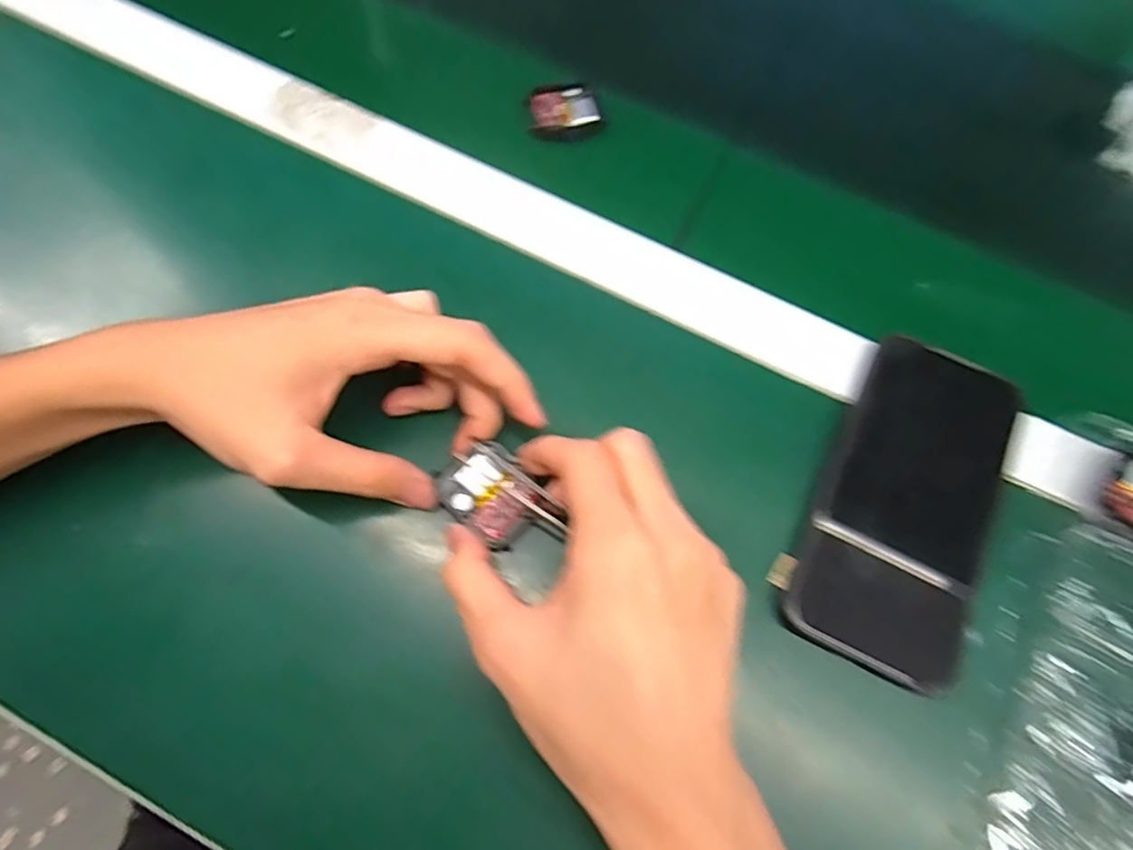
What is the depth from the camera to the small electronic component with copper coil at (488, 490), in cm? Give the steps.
Opposite edges: (452, 457), (527, 527)
Actual size across the view ≈ 4.7 cm
Size in the image = √((527 - 452)² + (527 - 457)²) = 103 px
Focal length ≈ 590 px
Distance from the camera = focal length · actual size / size in the image = 590 · 4.7 / 103 = 26.9 cm
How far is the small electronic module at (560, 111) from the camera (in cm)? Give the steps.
Opposite edges: (527, 111), (601, 112)
Actual size across the view ≈ 4.6 cm
Size in the image = √((601 - 527)² + (112 - 111)²) = 74 px
Distance from the camera = focal length · actual size / size in the image = 590 · 4.6 / 74 = 36.7 cm
